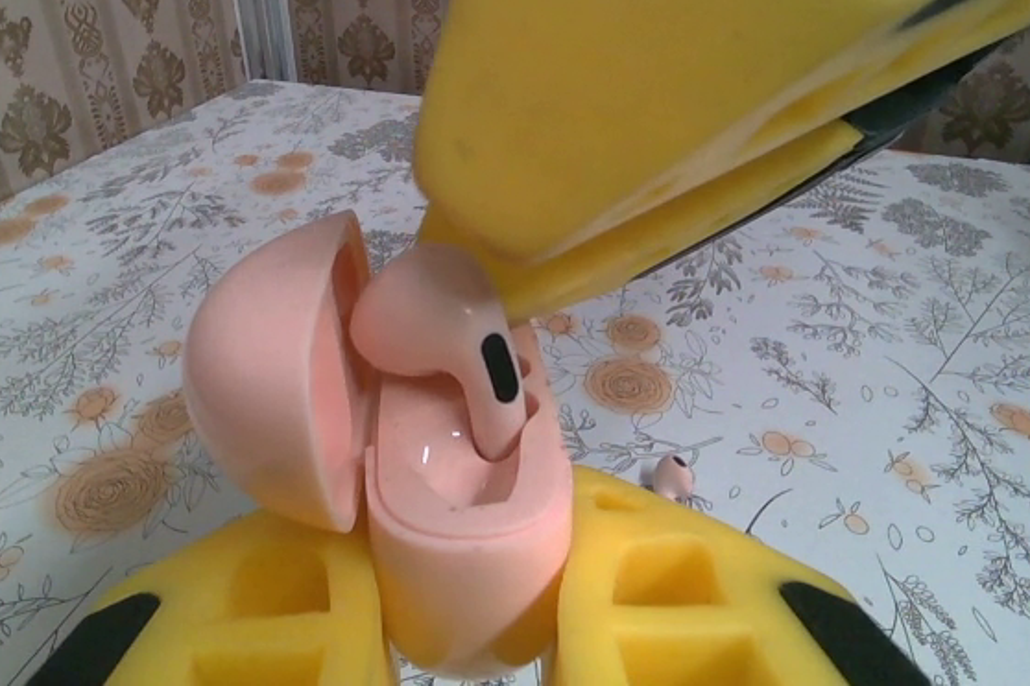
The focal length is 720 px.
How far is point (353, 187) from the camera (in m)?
0.515
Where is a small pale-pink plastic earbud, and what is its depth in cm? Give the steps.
Location: (431, 318)
Edges: (378, 275), (523, 395)
Apparent size = √((523 − 378)² + (395 − 275)²) = 188 px
Real size ≈ 2.0 cm
Distance = focal length × real size / apparent size = 720 × 2.0 / 188 = 7.7 cm
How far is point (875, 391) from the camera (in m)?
0.318
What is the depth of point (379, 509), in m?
0.065
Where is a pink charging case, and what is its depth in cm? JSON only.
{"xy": [294, 413], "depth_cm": 5.9}
